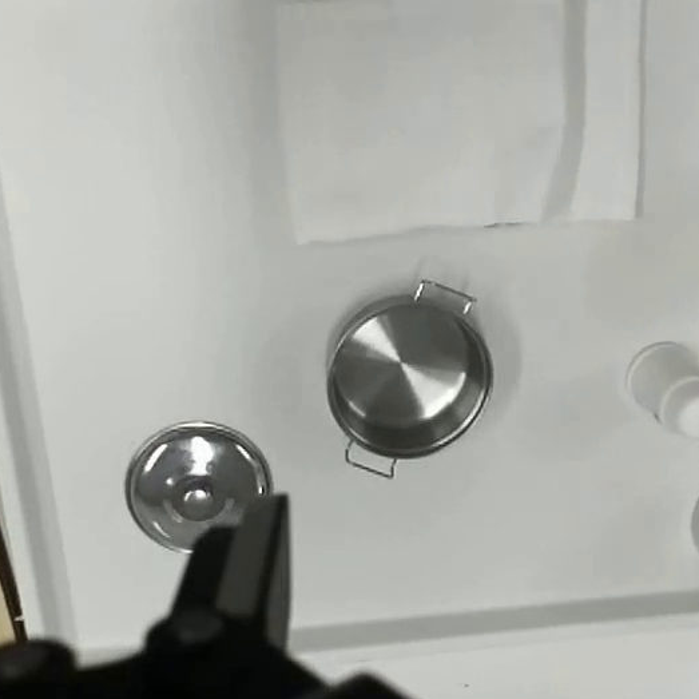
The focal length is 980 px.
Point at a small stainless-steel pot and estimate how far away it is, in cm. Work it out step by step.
Pixel: (409, 374)
Edges: (331, 407), (485, 346)
Span in pixels = sqrt((485 - 331)**2 + (407 - 346)**2) = 166 px
Real span ~ 10.3 cm
Distance = focal length * real span / span in pixels = 980 * 10.3 / 166 = 60.8 cm
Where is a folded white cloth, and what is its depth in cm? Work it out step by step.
Pixel: (433, 103)
Edges: (279, 110), (639, 81)
Span in pixels = sqrt((639 - 279)**2 + (110 - 81)**2) = 361 px
Real span ~ 20.4 cm
Distance = focal length * real span / span in pixels = 980 * 20.4 / 361 = 55.4 cm
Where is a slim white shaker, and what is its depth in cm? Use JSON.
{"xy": [672, 390], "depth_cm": 57.9}
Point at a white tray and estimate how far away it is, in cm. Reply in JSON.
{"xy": [112, 202], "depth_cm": 56.8}
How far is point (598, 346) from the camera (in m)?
0.628
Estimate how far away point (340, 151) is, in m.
0.561
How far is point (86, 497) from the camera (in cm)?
63.0
